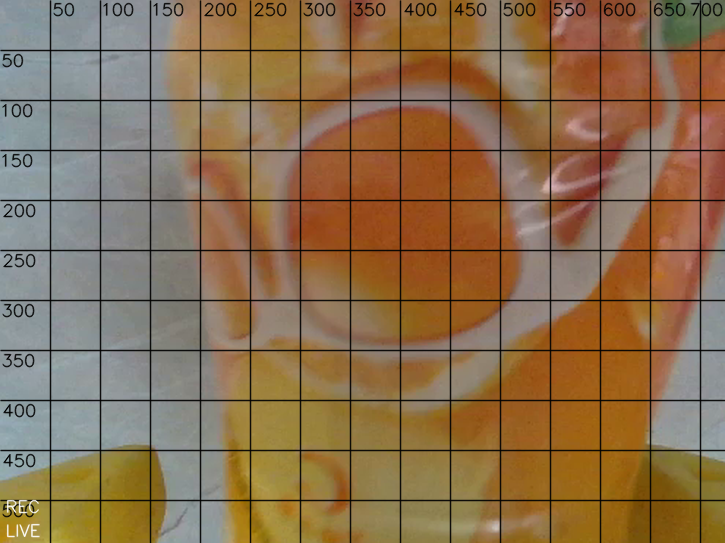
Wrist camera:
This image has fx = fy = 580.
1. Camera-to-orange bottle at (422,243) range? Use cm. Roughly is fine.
6
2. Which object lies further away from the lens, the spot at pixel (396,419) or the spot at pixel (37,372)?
spot at pixel (37,372)
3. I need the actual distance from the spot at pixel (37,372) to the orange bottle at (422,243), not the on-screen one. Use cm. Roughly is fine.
9
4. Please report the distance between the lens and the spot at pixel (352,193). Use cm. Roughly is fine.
6
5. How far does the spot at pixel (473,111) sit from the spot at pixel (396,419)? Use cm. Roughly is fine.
4
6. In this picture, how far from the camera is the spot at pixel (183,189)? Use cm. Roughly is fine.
10
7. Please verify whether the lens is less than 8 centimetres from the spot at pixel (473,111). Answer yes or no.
Yes.
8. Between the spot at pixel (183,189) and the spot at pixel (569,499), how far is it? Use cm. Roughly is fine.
8
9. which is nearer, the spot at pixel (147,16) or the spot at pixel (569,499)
spot at pixel (569,499)
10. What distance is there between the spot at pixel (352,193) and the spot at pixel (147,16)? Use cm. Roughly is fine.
5
